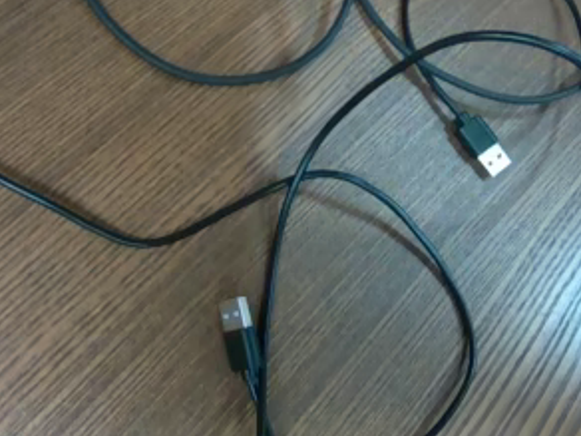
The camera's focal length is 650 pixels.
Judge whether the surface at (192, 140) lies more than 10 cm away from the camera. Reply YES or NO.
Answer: YES.
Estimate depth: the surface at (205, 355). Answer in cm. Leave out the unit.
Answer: 25.6
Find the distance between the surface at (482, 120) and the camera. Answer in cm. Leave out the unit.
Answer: 31.8
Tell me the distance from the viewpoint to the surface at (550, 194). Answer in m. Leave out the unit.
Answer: 0.326
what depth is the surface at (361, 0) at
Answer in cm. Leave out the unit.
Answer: 32.0
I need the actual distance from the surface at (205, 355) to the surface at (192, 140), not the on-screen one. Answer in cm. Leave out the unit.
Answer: 8.9
